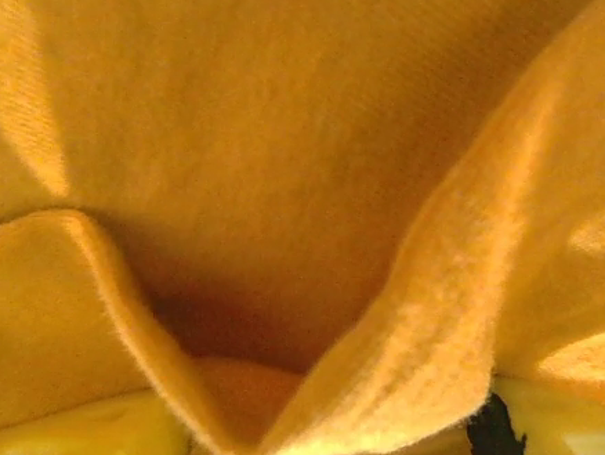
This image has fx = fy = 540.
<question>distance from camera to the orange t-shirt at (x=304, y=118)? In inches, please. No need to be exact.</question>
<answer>3 in</answer>
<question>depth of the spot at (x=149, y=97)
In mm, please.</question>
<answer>69 mm</answer>
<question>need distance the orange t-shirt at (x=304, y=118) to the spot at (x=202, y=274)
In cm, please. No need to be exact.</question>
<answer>3 cm</answer>
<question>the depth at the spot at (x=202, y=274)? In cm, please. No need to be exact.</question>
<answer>8 cm</answer>
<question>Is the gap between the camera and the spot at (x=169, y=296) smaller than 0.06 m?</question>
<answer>no</answer>
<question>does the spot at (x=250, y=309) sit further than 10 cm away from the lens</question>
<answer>no</answer>
